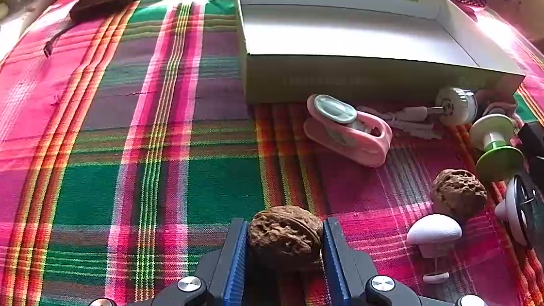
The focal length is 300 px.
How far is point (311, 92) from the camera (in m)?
0.175
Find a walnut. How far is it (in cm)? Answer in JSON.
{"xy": [285, 235], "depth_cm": 10.7}
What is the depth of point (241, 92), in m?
0.185
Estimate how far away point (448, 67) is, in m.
0.174
